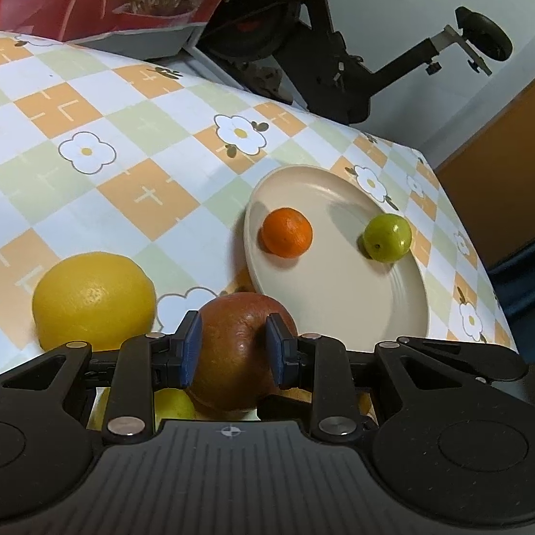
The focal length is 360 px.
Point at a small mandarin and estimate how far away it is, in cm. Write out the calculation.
Position in the image: (285, 230)
Edge pixels: (263, 222), (311, 243)
Span in the image = sqrt((311 - 263)^2 + (243 - 222)^2) = 52 px
Actual span: about 3.8 cm
Depth = focal length * actual span / span in the image = 360 * 3.8 / 52 = 26.3 cm
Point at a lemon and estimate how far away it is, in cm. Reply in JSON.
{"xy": [96, 297], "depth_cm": 14.3}
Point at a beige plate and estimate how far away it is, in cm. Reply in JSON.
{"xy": [349, 297], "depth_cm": 28.5}
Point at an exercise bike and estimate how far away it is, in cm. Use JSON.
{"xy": [256, 22], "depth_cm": 111.8}
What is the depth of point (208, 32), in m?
1.221
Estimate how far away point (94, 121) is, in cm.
26.3
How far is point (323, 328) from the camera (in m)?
0.255
